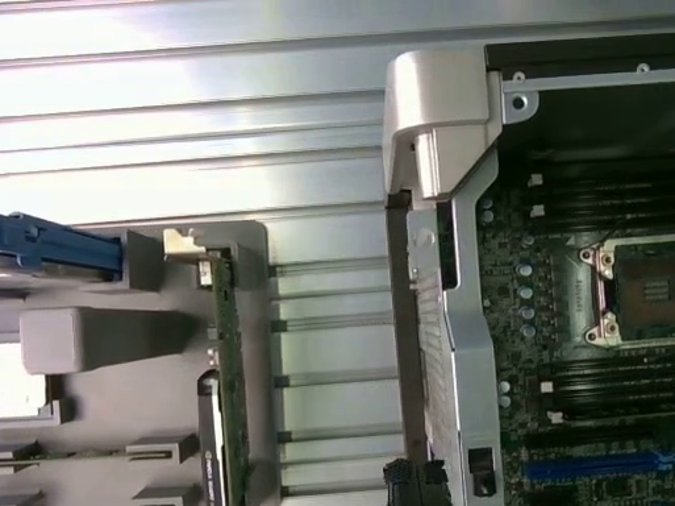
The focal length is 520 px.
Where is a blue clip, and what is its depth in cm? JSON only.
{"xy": [36, 243], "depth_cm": 24.0}
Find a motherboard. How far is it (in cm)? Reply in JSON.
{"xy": [646, 282], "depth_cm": 35.4}
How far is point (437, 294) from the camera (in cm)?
22.7
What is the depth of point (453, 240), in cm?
21.8
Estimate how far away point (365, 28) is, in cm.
36.4
